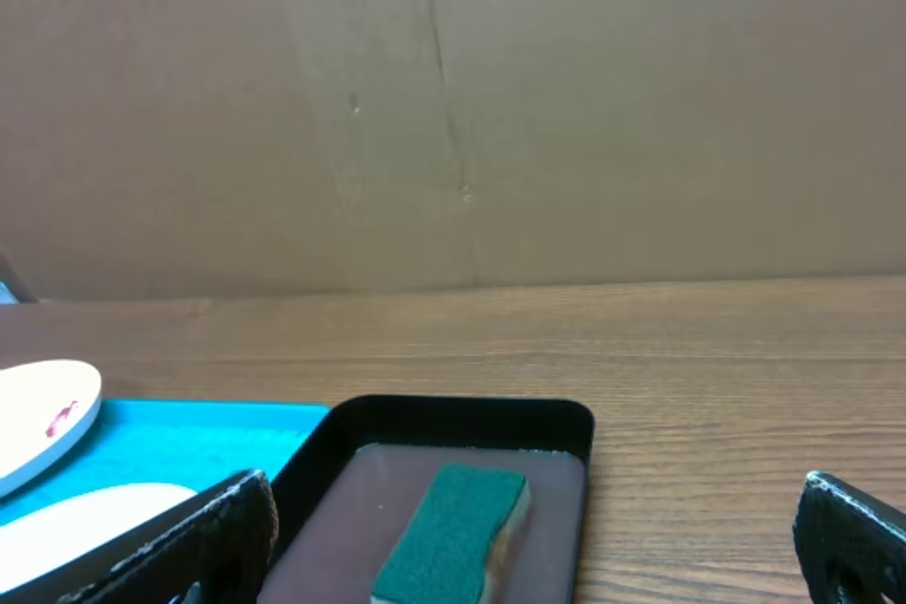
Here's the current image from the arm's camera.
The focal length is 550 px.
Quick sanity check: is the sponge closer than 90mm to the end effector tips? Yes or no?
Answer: No.
